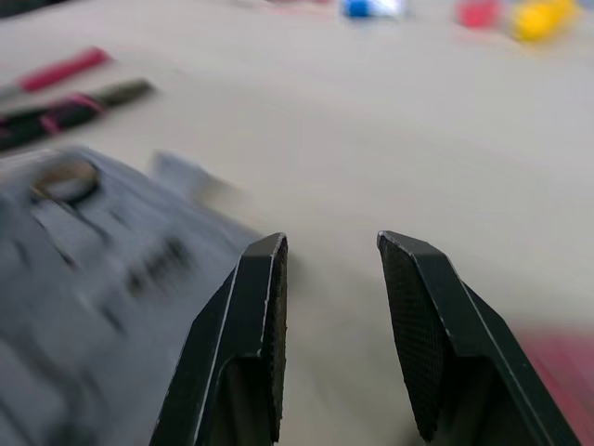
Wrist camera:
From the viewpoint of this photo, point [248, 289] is 3 inches away.
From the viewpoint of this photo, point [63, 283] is 7 inches away.
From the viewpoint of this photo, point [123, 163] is 11 inches away.
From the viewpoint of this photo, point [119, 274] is 7 inches away.
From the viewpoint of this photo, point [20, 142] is 12 inches away.
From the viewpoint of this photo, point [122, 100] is 14 inches away.
